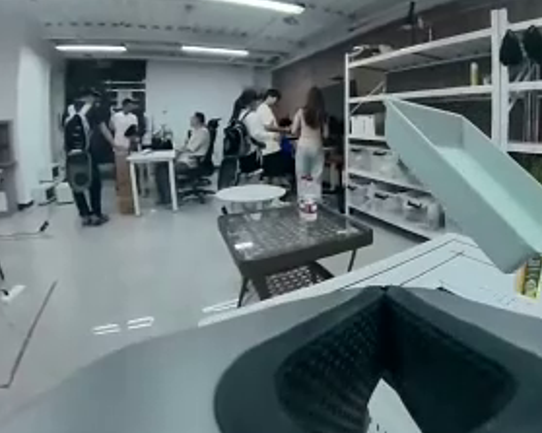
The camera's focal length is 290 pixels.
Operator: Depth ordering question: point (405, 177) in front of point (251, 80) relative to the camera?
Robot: Yes
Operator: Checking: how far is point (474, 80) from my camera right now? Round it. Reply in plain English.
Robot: Point (474, 80) sits about 1.8 m away.
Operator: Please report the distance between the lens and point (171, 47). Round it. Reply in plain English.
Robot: Roughly 5.2 m from the viewpoint.
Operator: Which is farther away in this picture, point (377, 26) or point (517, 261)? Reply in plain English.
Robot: Point (377, 26) is more distant.
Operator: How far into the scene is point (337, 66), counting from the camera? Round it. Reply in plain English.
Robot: About 4.2 m from the camera.
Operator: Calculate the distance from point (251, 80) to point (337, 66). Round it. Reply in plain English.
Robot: They're about 2.2 m apart.
